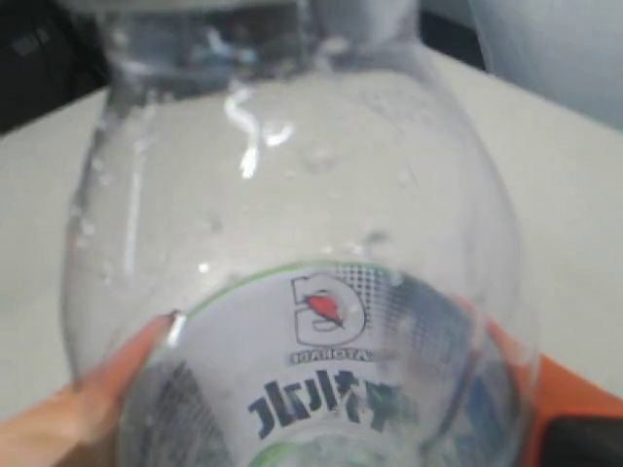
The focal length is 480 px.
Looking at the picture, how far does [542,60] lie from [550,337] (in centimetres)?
37.7

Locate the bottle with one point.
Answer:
[311,224]

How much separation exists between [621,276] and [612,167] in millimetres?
118

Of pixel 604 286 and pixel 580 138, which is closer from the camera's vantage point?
pixel 604 286

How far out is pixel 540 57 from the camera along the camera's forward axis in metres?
0.578

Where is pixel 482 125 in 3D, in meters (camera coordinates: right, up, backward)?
(0.177, 0.089, -0.496)

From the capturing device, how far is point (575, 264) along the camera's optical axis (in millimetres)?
367

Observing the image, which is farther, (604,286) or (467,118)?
(467,118)

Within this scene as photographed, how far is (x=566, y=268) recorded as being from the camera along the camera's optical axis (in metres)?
0.367

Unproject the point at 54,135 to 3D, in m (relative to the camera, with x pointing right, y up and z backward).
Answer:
(-0.351, 0.106, -0.666)

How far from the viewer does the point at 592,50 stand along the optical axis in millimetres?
511

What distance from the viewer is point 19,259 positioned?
0.501 meters

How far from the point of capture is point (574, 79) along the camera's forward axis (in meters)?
0.550

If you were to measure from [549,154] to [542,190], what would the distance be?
4.8 centimetres

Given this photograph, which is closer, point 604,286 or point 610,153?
point 604,286

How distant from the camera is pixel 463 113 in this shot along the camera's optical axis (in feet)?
1.660

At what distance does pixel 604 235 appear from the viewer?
1.243 feet

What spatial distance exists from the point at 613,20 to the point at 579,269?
272 millimetres
